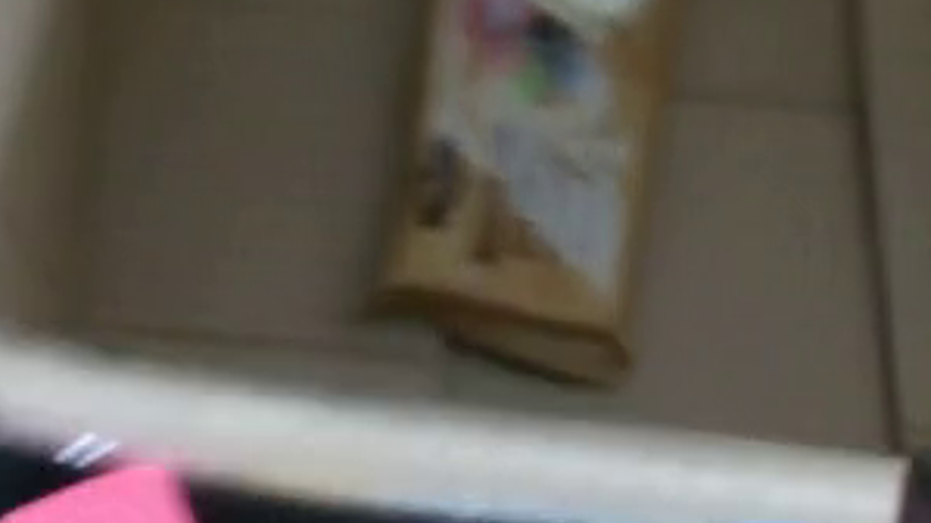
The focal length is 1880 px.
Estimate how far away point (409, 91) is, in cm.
45.3
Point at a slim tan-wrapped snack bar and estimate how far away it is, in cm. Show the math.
Location: (543, 51)
Opposite edges: (427, 33), (666, 77)
Apparent size = √((666 - 427)² + (77 - 33)²) = 243 px
Actual size ≈ 5.8 cm
Depth = focal length × actual size / apparent size = 1880 × 5.8 / 243 = 44.9 cm
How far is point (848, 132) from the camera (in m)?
0.456
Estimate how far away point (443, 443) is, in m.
0.266
